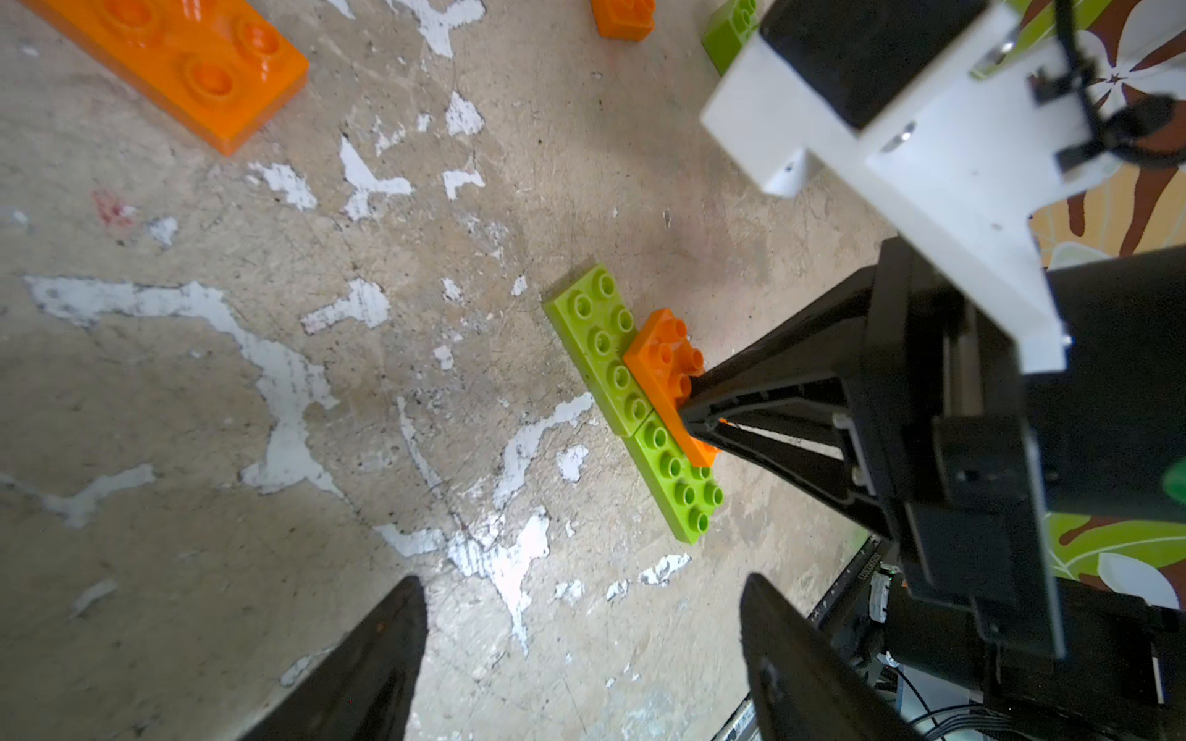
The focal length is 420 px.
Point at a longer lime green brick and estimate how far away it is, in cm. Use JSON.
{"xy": [590, 317], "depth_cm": 16.8}
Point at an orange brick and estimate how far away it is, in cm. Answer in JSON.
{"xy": [207, 60], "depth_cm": 9.5}
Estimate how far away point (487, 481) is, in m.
0.145
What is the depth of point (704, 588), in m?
0.217
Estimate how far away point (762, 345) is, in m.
0.153
